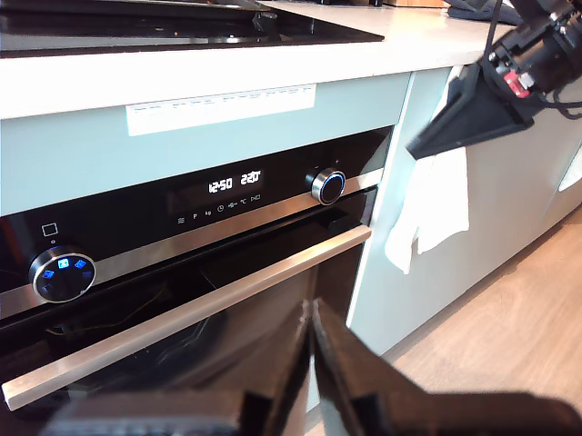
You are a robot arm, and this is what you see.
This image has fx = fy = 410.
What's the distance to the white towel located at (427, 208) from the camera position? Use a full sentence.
The white towel located at (427, 208) sits 27.2 in from the camera.
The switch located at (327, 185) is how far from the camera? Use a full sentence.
The z-distance from the camera to the switch located at (327, 185) is 21.1 in.
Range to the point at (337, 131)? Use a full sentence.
The range from the camera to the point at (337, 131) is 19.8 in.
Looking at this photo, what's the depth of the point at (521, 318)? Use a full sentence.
The camera's distance to the point at (521, 318) comes out to 55.5 in.
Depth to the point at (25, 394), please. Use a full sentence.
Along the camera's viewing axis, the point at (25, 394) is 14.3 in out.
